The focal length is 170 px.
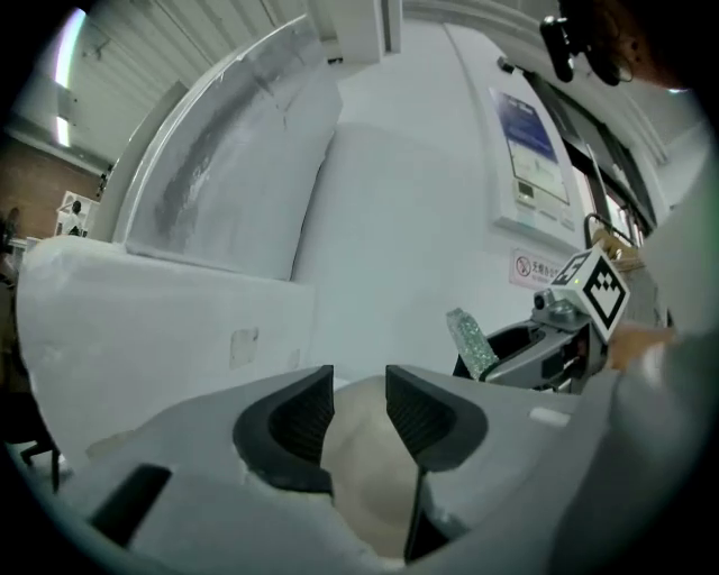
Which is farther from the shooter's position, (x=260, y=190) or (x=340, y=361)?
(x=340, y=361)

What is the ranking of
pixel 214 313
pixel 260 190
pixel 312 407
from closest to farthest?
pixel 312 407 → pixel 214 313 → pixel 260 190

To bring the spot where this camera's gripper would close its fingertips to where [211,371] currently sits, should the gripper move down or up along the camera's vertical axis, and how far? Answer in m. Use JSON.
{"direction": "down", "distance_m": 0.056}

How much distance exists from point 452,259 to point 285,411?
19.64 inches

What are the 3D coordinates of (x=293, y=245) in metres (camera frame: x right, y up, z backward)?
(-0.168, 0.100, -0.414)

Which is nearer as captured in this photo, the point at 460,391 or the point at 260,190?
the point at 460,391

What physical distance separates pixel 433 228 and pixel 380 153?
0.324 metres

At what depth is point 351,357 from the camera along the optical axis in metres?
0.441

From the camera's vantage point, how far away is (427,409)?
0.064 meters

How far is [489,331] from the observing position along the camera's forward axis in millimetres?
412

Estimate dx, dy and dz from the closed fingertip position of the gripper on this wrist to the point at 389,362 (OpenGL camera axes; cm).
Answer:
(7.3, -15.7, -31.9)

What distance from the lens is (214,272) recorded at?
16.9 centimetres

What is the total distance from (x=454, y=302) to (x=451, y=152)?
0.524 m

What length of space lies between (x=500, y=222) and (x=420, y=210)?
0.260 m

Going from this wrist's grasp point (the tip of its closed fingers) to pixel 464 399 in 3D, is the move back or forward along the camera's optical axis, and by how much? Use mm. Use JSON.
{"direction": "back", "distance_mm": 56}

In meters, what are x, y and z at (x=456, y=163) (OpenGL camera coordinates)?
(0.334, 0.415, -0.462)

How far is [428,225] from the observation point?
459mm

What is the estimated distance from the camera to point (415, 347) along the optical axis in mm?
428

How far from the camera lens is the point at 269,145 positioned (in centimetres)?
24.9

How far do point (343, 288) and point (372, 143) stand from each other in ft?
1.722

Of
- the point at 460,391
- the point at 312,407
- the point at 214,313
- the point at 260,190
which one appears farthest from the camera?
the point at 260,190

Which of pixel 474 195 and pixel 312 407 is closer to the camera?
pixel 312 407

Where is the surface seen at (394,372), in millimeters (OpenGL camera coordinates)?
(23, -56, -99)

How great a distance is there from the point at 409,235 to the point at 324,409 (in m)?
0.459

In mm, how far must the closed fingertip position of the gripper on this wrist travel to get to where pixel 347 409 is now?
220

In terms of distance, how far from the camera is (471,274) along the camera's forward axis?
0.433 metres

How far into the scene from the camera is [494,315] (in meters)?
0.414
